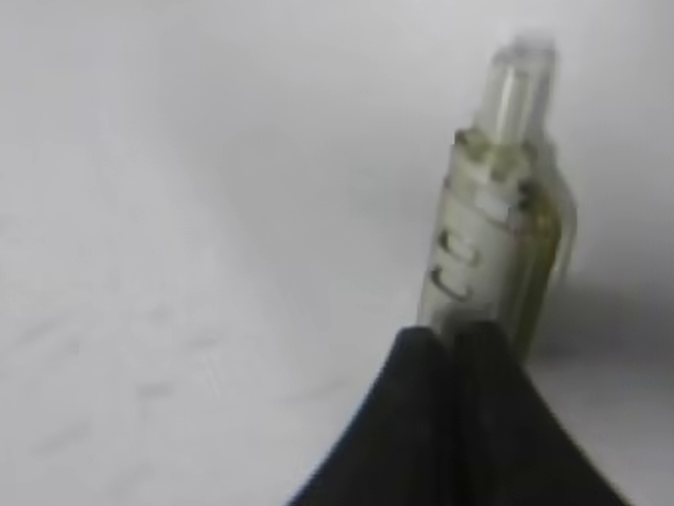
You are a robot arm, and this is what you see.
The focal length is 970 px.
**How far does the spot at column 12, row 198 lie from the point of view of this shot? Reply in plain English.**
I'd say 14.1 cm.

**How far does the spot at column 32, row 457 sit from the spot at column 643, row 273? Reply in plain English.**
Close to 9.8 cm.

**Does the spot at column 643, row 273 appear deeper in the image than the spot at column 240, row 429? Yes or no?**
no

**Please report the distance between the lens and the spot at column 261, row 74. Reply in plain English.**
It's roughly 12.2 cm from the lens.

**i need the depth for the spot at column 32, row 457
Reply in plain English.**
15.9 cm.

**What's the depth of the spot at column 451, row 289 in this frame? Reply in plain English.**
12.1 cm, roughly.

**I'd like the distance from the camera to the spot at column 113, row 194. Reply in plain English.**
13.6 cm, roughly.

